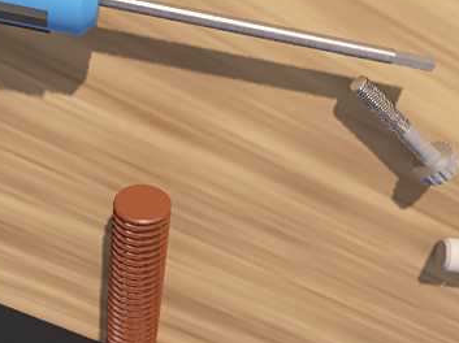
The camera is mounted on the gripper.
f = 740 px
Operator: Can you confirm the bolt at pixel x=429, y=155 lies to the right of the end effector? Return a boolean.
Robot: True
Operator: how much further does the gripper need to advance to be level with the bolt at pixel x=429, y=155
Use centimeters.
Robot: 7.3 cm more.
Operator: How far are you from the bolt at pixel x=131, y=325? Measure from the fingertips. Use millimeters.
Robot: Around 106 mm to the bolt at pixel x=131, y=325.
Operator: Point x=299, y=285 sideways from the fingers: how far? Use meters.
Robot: About 0.036 m to the right.
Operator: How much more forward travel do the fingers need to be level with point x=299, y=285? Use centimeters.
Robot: Point x=299, y=285 is 8.1 cm ahead.
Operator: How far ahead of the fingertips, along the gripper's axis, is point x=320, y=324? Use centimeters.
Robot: Roughly 8.1 cm ahead of the tips.
